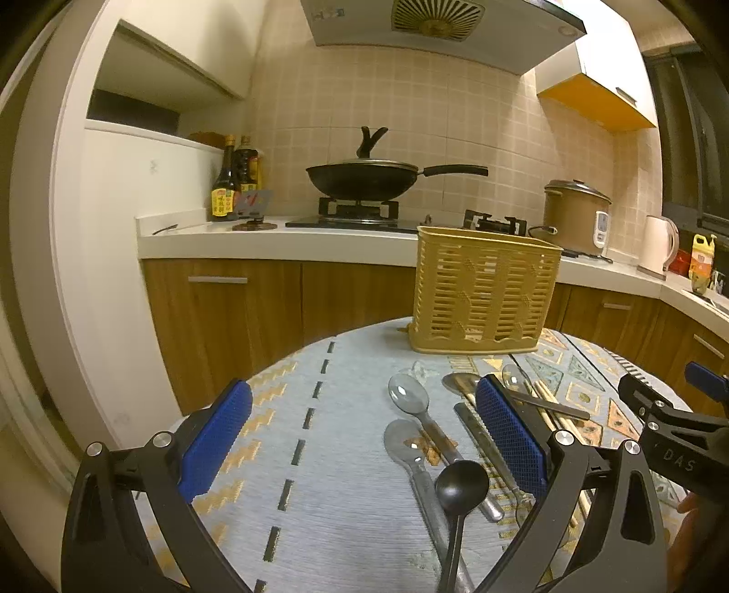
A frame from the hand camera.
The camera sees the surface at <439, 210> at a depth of 40in.
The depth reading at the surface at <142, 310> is 20in.
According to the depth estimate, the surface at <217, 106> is 33in from the camera.
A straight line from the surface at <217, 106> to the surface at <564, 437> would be 52in long.
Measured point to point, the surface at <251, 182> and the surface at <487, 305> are 33in apart.
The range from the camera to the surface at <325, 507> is 6in.
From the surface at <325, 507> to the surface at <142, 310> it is 24in.
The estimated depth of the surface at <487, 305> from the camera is 12in.
